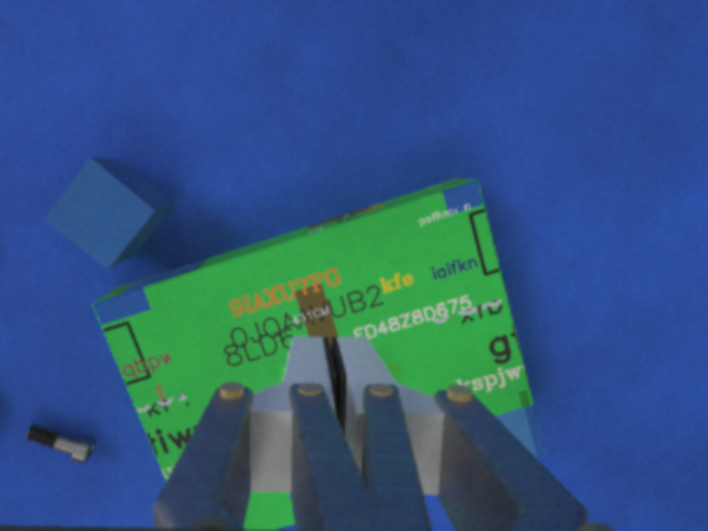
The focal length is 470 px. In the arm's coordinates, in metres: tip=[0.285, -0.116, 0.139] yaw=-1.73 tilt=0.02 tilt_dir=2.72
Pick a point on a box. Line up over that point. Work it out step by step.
Box: pixel (326, 286)
Where the gripper would land: (320, 308)
Gap right in the picture ≈ 0.003 m
Gap up in the picture ≈ 0.009 m
Picture right, in the arm's axes = (cos(yaw), sin(yaw)) = (cos(-1.73), sin(-1.73)) = (-0.159, -0.987)
Picture up, in the arm's axes = (-sin(yaw), cos(yaw)) = (0.987, -0.159)
Move = gap right × picture right + gap up × picture up = 0.003 × (-0.159, -0.987) + 0.009 × (0.987, -0.159) = (0.008, -0.004) m
Goal = tip + move = (0.285, -0.116) + (0.008, -0.004) = (0.293, -0.120) m
Length of the move = √(0.008² + (-0.004)²) = 0.009 m
Lined up before the move (within 0.02 m)? 0.009 < 0.02, so yes
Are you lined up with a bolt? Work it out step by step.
Bolt: pixel (62, 443)
Where the gripper would land: (320, 308)
Gap right in the picture ≈ -0.118 m
Gap up in the picture ≈ -0.072 m
Picture right, in the arm's axes = (cos(yaw), sin(yaw)) = (cos(-1.73), sin(-1.73)) = (-0.159, -0.987)
Picture up, in the arm's axes = (-sin(yaw), cos(yaw)) = (0.987, -0.159)
Move = gap right × picture right + gap up × picture up = -0.118 × (-0.159, -0.987) + (-0.072) × (0.987, -0.159) = (-0.052, 0.128) m
Goal = tip + move = (0.285, -0.116) + (-0.052, 0.128) = (0.233, 0.012) m
Length of the move = √((-0.052)² + 0.128²) = 0.138 m
Lined up (within 0.02 m)? 0.138 ≥ 0.02, so no
